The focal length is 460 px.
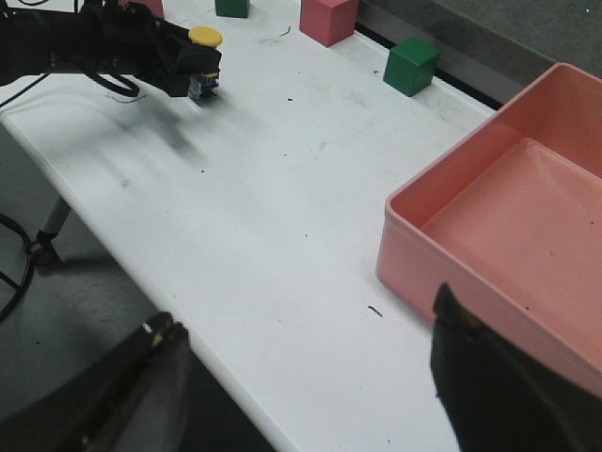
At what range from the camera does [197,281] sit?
16.97 inches

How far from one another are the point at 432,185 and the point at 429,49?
0.256m

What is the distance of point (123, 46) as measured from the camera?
463mm

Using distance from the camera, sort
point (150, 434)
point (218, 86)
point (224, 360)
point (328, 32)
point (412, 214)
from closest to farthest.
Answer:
point (150, 434), point (224, 360), point (412, 214), point (218, 86), point (328, 32)

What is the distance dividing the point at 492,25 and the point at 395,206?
0.316 m

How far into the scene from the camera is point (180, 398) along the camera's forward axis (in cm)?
10.9

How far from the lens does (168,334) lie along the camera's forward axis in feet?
0.334

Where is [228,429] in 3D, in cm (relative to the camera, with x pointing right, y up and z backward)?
(-15.4, -47.3, -102.8)

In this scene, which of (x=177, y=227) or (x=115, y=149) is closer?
(x=177, y=227)

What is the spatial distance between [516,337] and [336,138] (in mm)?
310

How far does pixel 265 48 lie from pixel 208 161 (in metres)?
0.235

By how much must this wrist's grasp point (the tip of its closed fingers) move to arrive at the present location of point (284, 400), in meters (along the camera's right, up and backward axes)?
(-0.014, -0.116, -0.254)

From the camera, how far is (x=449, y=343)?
4.02 inches

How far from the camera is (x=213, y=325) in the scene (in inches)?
15.98

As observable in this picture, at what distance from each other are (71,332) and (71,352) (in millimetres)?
51

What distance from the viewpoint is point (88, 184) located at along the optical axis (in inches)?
19.35

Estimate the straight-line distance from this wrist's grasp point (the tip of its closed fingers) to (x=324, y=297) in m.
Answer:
0.317

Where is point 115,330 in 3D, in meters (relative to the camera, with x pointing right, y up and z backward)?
(-0.448, -0.284, -1.143)

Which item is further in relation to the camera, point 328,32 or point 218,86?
point 328,32

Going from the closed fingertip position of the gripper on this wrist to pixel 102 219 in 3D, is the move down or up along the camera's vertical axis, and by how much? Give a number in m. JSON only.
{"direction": "up", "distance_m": 0.027}

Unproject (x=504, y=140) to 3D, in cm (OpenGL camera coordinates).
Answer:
(22.8, 8.2, -51.5)

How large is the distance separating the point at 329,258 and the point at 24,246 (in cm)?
111.6

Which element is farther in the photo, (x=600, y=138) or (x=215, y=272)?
(x=600, y=138)

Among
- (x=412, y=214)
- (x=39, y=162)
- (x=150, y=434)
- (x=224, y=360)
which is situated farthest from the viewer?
(x=39, y=162)

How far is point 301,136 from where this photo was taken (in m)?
0.562

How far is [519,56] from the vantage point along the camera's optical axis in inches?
21.45

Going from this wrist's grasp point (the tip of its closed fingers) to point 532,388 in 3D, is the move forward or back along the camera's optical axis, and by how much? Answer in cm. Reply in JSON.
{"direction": "back", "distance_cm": 4.2}
